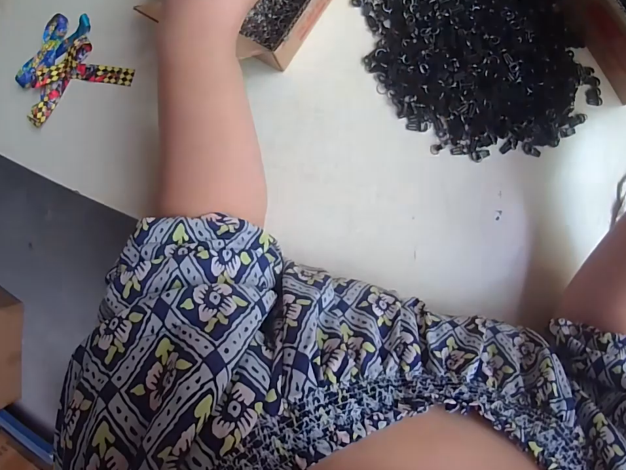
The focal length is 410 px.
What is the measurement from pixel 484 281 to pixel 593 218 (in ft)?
0.472

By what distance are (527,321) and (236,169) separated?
32.6 cm

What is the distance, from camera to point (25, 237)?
125.3cm

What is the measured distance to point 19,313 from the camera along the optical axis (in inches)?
45.99

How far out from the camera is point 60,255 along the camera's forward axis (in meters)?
1.226

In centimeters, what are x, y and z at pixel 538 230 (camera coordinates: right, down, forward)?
(23.1, 0.1, 37.1)

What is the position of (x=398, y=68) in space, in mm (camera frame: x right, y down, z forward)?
(83, -162, 364)

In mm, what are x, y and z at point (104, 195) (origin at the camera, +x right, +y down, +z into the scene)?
(-238, -38, 416)

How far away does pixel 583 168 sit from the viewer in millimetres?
356

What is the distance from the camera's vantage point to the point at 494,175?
373 mm

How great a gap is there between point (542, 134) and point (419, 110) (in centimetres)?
13.4

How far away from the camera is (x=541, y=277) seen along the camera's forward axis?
37.3cm

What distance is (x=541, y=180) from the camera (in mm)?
366

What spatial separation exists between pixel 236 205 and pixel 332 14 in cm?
23.2

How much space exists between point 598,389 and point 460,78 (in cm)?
30.4

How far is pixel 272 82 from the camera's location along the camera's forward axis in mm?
392

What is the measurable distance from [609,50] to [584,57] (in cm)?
3.6

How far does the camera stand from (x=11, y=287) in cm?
131.6
